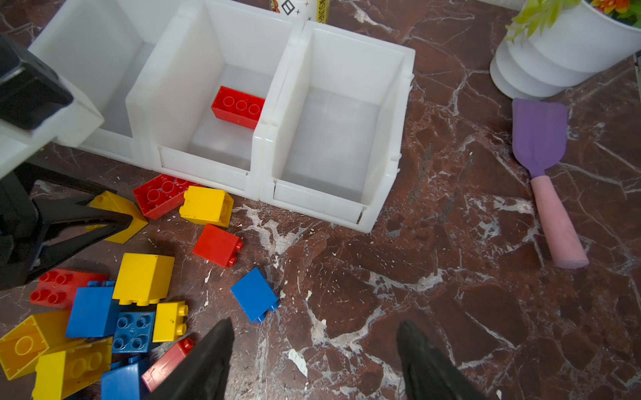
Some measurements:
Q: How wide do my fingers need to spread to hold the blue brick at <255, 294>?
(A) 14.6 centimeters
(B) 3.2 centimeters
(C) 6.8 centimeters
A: (B)
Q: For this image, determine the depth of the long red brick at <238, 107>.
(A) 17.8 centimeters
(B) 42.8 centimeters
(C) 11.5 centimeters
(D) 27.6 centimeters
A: (D)
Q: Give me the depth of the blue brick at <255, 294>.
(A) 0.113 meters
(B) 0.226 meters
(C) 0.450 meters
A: (B)
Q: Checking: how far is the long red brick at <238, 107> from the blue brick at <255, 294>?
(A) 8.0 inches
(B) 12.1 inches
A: (A)
